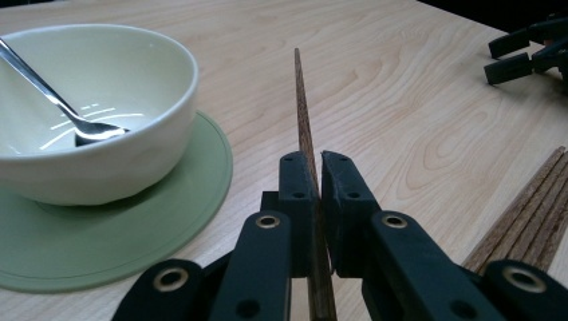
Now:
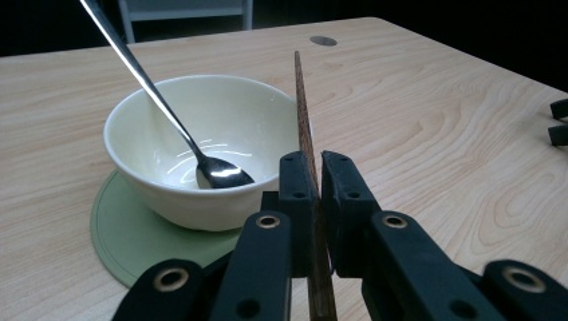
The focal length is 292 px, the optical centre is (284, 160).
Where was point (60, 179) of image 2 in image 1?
out of view
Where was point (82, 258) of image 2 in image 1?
out of view
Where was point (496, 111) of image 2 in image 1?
[436, 55]
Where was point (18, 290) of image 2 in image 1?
out of view
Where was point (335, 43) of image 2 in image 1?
out of view
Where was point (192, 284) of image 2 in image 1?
on the gripper
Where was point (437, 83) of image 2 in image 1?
[378, 30]
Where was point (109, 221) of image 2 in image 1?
out of view
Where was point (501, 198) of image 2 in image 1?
[433, 140]
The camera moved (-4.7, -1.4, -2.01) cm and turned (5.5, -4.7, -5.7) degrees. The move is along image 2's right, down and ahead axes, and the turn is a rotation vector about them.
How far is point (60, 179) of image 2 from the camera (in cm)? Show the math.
Same point in image 1: out of view, so can't triangulate
Depth by eye ≈ 21.6 cm
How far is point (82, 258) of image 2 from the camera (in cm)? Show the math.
Same point in image 1: out of view, so can't triangulate
Depth by eye ≈ 17.4 cm
